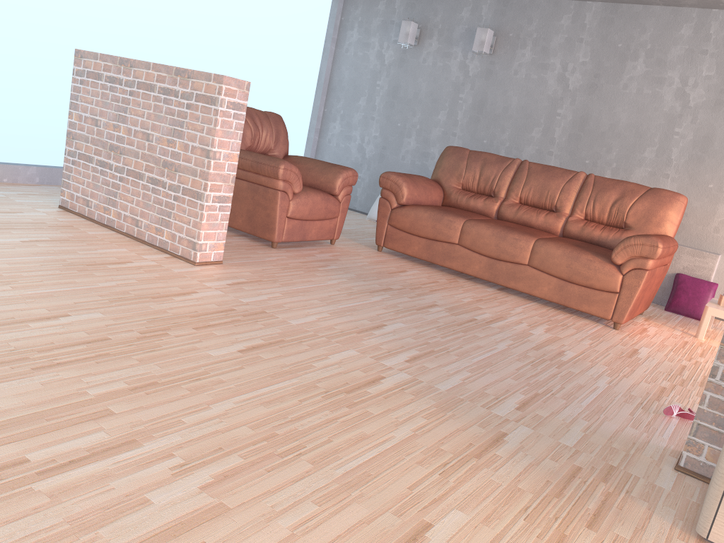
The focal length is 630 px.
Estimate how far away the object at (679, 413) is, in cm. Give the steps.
Edges: (664, 408), (695, 414)
Physical size ~ 13.6 cm
Apparent size = sqrt((695 - 664)**2 + (414 - 408)**2) = 32 px
Distance from the camera = focal length * physical size / apparent size = 630 * 13.6 / 32 = 267.8 cm
